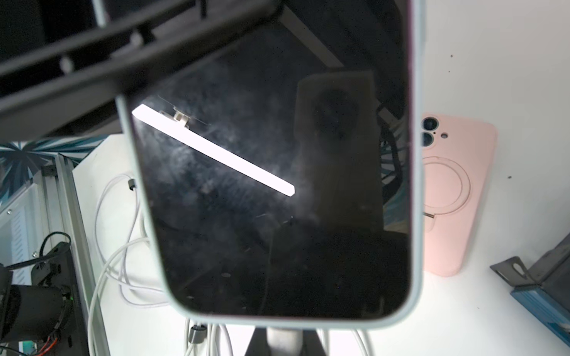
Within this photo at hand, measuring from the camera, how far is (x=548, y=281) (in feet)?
0.581

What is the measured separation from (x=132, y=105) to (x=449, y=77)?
1.133 feet

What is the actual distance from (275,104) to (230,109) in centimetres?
1.1

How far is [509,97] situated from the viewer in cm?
27.4

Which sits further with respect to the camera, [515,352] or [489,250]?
[489,250]

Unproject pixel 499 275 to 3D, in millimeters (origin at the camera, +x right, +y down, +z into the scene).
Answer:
(183, 78, 222)

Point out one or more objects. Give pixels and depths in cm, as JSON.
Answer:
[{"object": "screen", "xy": [272, 156], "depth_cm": 6.4}]

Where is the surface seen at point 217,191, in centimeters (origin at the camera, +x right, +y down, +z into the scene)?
(-1.7, 0.3, 6.7)

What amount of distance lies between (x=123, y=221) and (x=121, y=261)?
6.2 cm

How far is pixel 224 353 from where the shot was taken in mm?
275

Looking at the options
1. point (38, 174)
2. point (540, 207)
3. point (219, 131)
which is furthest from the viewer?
point (38, 174)

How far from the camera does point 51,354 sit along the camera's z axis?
13.34 inches

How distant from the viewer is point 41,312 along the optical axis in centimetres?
33.2

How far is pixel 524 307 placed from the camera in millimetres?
208

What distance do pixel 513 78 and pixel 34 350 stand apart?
0.671 meters

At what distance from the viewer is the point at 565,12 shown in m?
0.288

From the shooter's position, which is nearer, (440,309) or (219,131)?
(219,131)

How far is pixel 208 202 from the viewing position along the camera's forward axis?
6.8 centimetres
